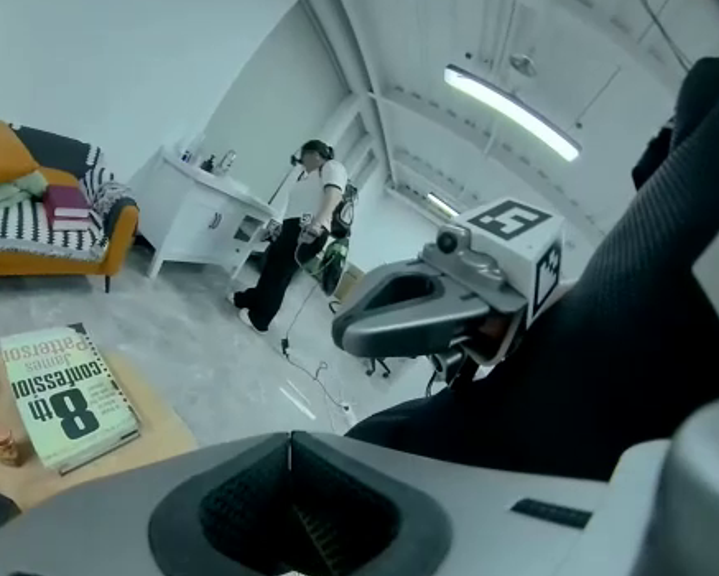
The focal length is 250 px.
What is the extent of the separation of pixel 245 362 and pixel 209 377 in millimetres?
316

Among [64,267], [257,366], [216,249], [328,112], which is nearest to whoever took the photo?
[64,267]

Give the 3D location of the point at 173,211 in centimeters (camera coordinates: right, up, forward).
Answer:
(-112.7, 52.5, 125.1)

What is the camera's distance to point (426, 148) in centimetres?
384.1

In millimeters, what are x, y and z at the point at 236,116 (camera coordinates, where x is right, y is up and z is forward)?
(-958, 1532, 1762)

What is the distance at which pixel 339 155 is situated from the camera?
3643 millimetres

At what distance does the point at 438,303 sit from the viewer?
0.174 meters

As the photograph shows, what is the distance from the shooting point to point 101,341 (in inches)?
27.51

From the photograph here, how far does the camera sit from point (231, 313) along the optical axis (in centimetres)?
169.2

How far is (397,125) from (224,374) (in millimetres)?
4112

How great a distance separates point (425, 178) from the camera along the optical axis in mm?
4422

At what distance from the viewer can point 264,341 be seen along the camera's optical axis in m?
1.704

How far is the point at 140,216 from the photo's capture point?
1.301 m

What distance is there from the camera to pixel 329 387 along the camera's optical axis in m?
1.822

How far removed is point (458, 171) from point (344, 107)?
2.036 m

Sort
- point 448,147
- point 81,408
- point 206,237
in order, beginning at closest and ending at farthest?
1. point 81,408
2. point 206,237
3. point 448,147

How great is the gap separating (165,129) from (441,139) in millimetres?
3377

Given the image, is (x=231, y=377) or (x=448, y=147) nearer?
(x=231, y=377)

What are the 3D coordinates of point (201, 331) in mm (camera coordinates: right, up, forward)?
(-955, -257, 1288)

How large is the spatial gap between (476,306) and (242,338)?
1.661 meters

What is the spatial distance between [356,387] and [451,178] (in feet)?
12.725

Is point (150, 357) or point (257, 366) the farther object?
point (257, 366)

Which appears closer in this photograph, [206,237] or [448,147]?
[206,237]
